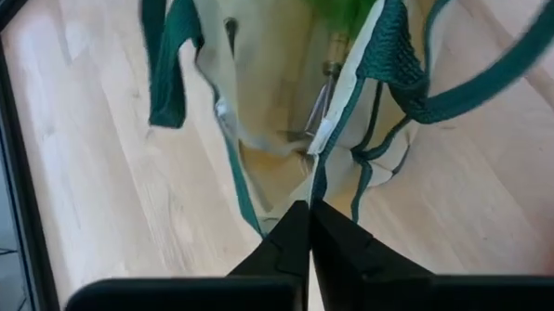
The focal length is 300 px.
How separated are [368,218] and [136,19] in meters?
0.332

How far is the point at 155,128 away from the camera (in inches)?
12.36

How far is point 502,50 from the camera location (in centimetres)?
19.8

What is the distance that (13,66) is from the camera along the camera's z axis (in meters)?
0.438

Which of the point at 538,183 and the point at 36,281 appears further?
the point at 36,281

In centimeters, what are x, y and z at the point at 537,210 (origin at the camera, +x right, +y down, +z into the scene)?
(15.9, 3.3, 18.1)

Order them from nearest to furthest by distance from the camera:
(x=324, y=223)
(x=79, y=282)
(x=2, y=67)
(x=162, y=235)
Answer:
(x=324, y=223) < (x=162, y=235) < (x=79, y=282) < (x=2, y=67)

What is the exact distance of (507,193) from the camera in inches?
7.40

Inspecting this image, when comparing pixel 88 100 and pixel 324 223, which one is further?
pixel 88 100

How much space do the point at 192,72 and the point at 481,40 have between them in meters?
0.244

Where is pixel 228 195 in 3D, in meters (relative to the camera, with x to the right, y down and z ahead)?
(-0.044, 0.036, 0.269)

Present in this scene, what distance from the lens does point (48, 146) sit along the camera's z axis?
0.383 metres

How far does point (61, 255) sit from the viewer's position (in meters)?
0.349

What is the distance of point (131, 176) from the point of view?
0.319m

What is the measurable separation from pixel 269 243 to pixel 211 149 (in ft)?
0.724

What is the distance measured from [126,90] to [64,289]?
238 mm

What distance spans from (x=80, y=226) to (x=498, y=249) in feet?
1.304

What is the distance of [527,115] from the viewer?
0.189m

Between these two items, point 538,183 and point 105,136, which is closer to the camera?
point 538,183

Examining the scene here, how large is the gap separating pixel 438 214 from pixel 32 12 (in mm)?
574

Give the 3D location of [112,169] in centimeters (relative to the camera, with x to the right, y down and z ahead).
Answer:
(-18.3, 1.5, 33.2)

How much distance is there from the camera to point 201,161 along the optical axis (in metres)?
0.285

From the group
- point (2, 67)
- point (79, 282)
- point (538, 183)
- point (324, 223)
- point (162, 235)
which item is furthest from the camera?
point (2, 67)
